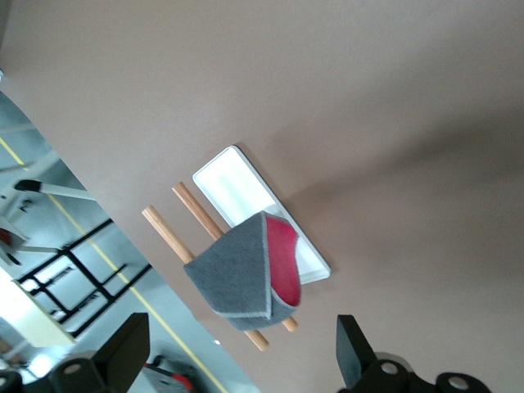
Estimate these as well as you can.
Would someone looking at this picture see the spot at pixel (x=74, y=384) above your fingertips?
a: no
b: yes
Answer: a
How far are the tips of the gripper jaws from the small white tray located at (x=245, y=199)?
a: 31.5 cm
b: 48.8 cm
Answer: a
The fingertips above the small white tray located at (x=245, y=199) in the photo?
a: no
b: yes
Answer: a
